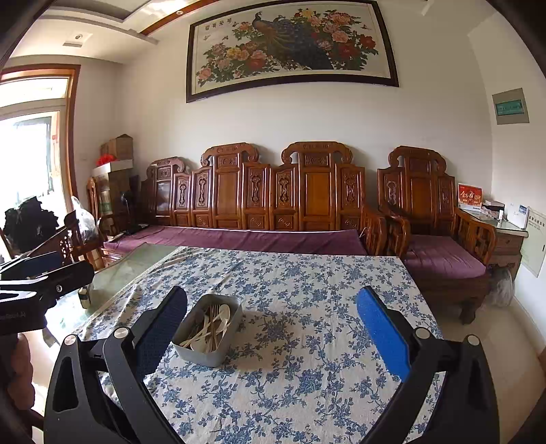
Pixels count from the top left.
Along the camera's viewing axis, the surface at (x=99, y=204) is 1532 mm out.
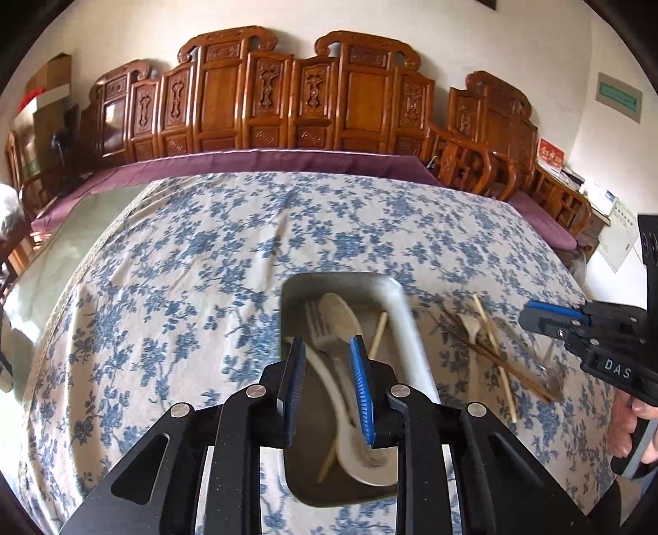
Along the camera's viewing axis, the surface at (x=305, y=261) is 345 mm out.
